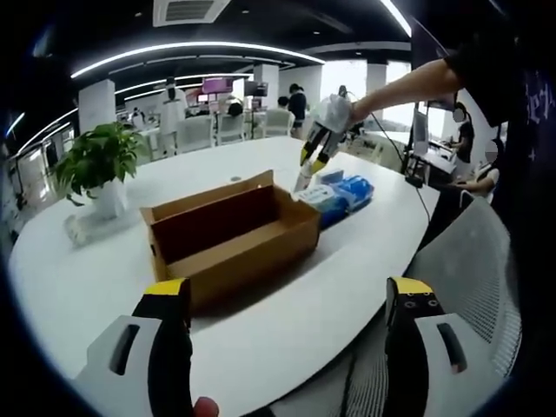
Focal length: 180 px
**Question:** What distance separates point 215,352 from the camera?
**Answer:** 6.9 in

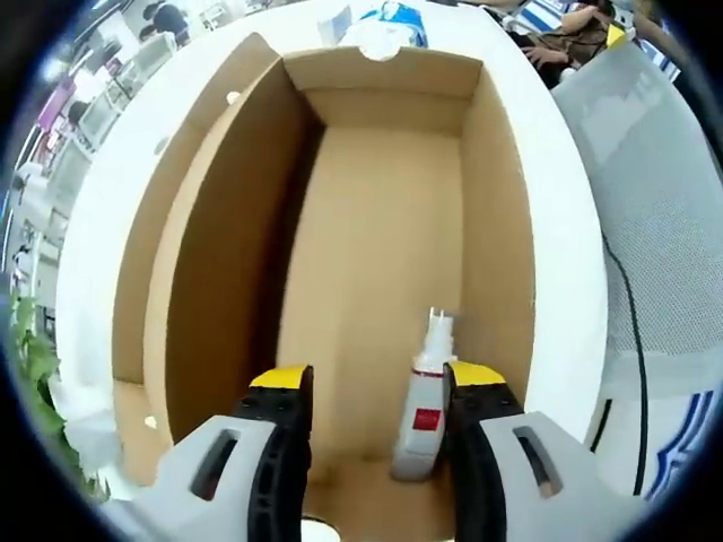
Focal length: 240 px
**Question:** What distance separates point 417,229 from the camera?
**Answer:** 6.9 in

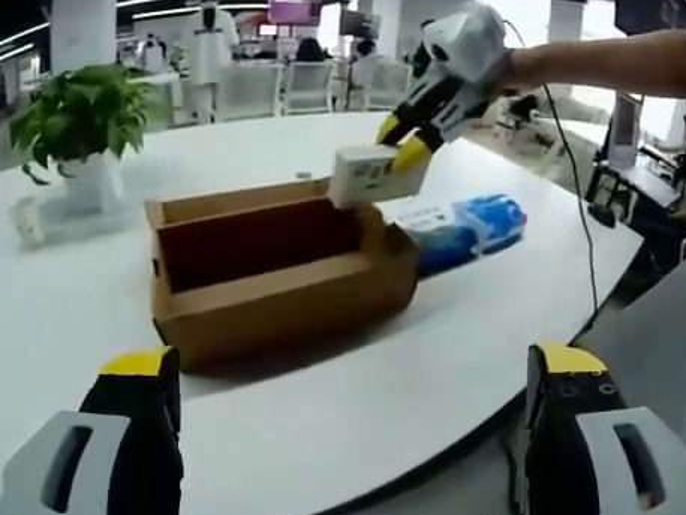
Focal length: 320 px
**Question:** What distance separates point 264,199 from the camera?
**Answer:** 21.5 in

